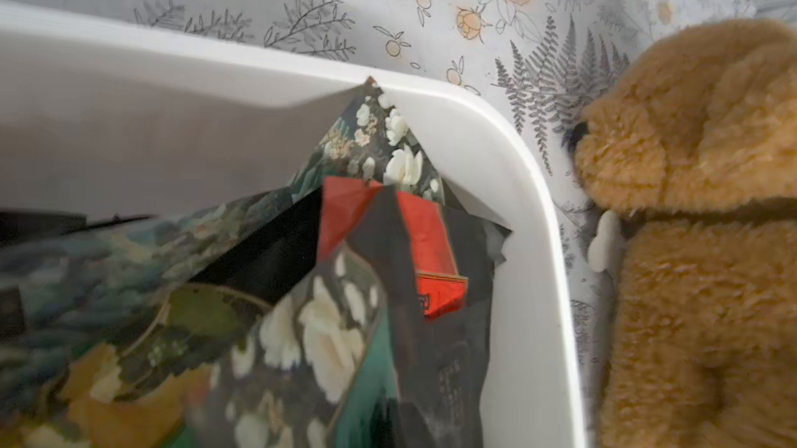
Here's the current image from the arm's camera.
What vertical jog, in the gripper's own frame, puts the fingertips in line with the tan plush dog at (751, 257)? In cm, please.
Down 3.9 centimeters

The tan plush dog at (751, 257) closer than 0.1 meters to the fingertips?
No

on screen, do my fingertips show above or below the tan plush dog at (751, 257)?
Below

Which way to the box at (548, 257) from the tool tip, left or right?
Right

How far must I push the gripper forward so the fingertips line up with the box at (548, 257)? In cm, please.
About 6.7 centimeters

